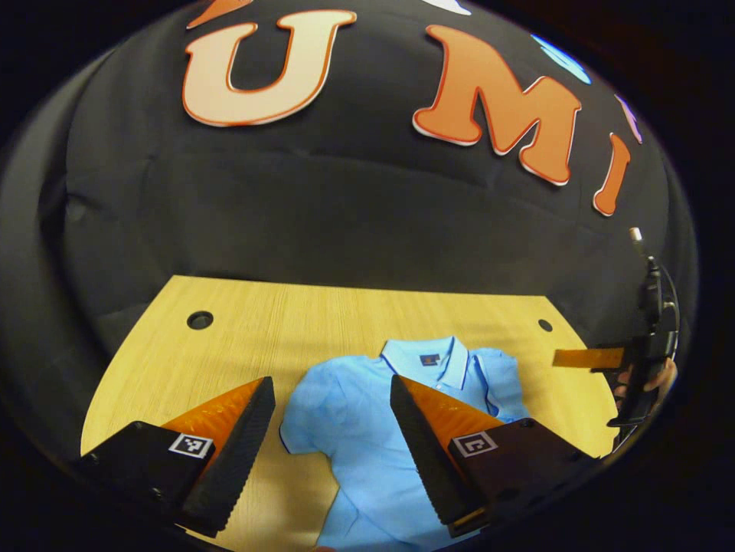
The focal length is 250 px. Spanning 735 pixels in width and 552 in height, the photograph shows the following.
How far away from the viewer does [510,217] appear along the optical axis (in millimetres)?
426

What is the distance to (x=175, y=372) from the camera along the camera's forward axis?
271 millimetres

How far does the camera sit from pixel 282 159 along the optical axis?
0.321m

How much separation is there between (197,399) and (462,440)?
0.358 metres

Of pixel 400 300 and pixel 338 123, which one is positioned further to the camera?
pixel 400 300

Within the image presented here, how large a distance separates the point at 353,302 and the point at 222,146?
1.396 feet

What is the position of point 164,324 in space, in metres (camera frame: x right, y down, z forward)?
(-0.388, 0.108, 0.344)

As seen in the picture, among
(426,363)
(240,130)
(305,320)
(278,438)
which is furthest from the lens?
(305,320)

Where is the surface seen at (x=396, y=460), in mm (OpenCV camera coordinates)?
(50, 262, 225)

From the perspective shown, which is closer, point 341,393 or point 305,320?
point 341,393

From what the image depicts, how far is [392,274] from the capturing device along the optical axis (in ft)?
1.713

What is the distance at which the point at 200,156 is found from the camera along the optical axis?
0.291 meters

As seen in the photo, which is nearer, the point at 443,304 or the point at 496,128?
the point at 496,128

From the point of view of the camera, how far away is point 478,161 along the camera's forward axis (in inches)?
13.46

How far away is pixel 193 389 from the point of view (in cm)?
25.9

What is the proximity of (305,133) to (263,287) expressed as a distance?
367mm

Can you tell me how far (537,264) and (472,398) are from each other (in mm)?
425

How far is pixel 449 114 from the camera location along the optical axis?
284mm

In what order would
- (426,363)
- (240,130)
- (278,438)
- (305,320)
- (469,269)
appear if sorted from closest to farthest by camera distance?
(278,438) < (240,130) < (426,363) < (305,320) < (469,269)

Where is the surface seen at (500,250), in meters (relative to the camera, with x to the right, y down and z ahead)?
(0.300, -0.065, 0.490)

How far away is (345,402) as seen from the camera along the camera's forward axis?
0.989ft

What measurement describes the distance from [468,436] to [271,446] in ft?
0.919

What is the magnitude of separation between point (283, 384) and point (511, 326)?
522 millimetres
